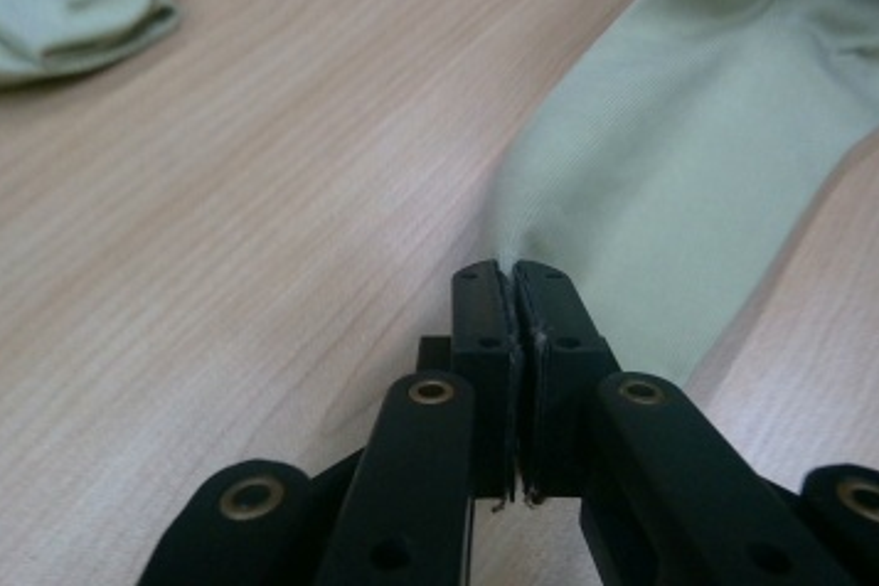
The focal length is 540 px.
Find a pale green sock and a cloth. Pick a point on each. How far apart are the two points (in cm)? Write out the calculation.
Pale green sock: pixel (688, 136), depth ~ 15.3 cm
Cloth: pixel (11, 38), depth ~ 15.7 cm
Gap in the image plane ~ 20.1 cm
Depth gap = 15.7 - 15.3 = 0.4 cm
Straight-line distance = sqrt(gap in the image plane**2 + depth gap**2) = sqrt(20.1**2 + 0.4**2) = 20.1 cm
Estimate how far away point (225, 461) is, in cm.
11.8
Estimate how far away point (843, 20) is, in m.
0.17
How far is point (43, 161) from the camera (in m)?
0.16
